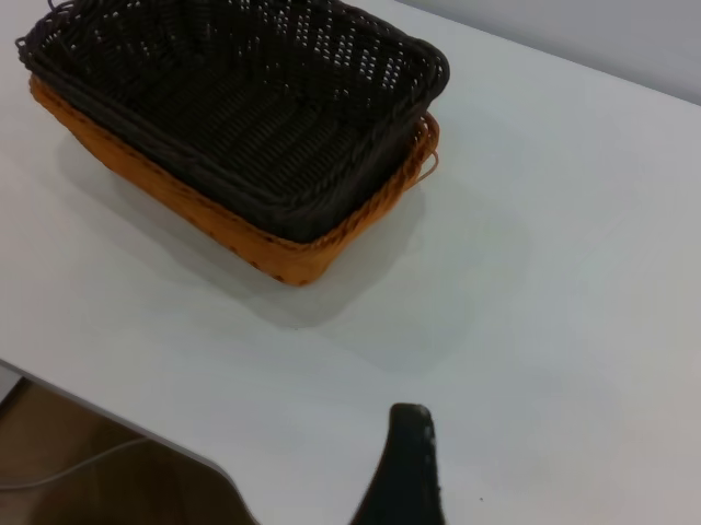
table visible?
yep
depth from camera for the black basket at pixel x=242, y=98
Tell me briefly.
Maybe 629 mm.
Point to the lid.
I can't see the lid here.
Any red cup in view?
nope
